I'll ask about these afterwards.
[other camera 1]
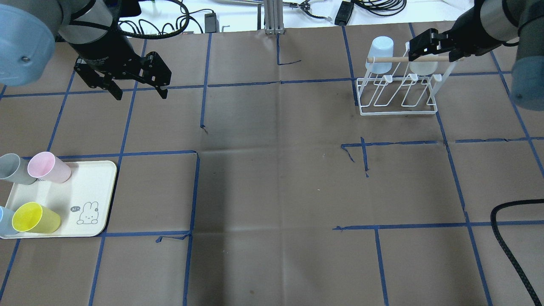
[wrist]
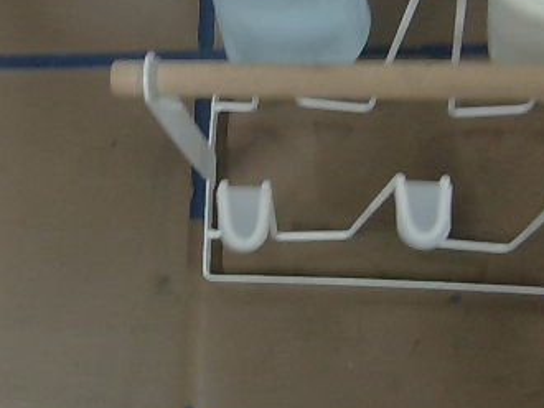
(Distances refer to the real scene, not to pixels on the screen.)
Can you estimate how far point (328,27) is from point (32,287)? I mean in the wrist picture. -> 242 mm
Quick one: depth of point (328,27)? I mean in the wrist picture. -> 343 mm
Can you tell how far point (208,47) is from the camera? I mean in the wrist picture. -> 475 mm
